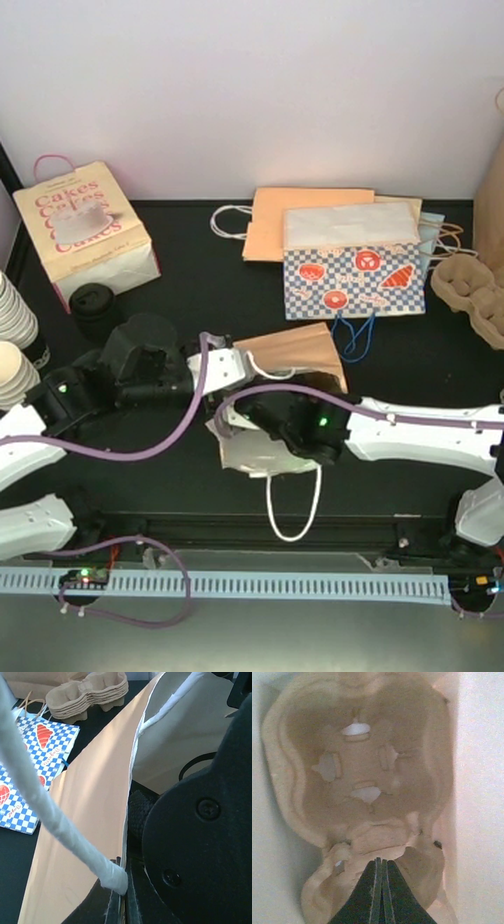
Tell me the distance from the viewpoint to the paper at column 123, row 882. [millimeters] -> 69
Let me check the distance from the spot at column 153, row 747 to the spot at column 35, row 683. [millimeters] -> 579
please estimate depth for the spot at column 153, row 747
[millimeters] -> 211
Depth to the spot at column 35, row 683, please. [millimeters] -> 610
